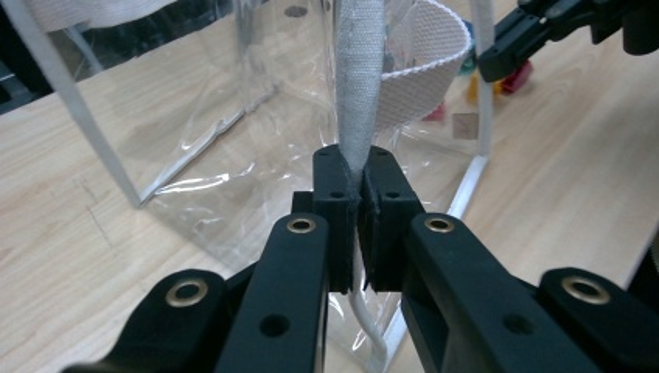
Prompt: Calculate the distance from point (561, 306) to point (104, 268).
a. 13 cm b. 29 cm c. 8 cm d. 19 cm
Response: b

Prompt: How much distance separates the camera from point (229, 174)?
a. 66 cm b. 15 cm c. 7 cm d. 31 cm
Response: d

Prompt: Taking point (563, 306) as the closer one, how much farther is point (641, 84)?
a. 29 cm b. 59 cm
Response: a

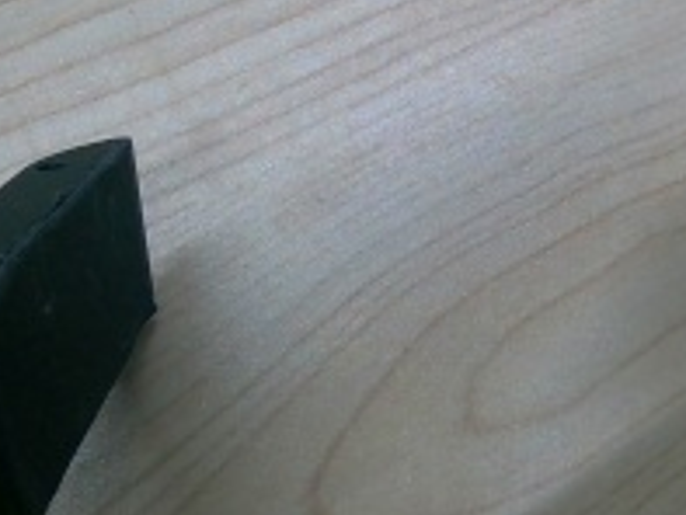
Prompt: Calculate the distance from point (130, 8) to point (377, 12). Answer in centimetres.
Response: 4 cm

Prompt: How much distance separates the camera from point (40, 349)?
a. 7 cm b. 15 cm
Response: a

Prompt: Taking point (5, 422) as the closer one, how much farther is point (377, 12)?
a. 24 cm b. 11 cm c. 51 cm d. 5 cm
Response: d

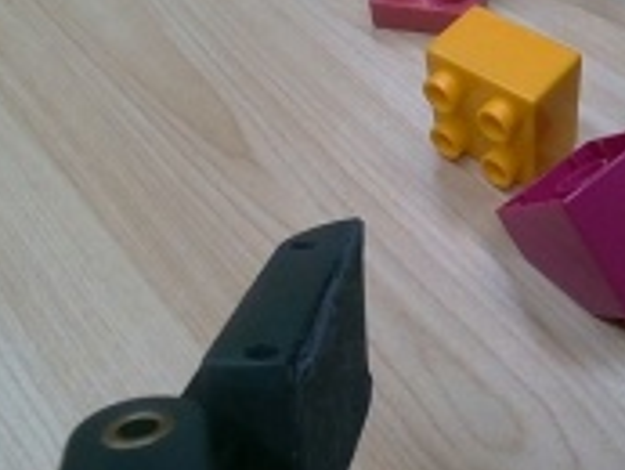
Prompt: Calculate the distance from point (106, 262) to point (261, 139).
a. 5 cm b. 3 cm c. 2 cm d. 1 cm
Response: a

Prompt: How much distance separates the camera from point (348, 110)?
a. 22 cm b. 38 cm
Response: a

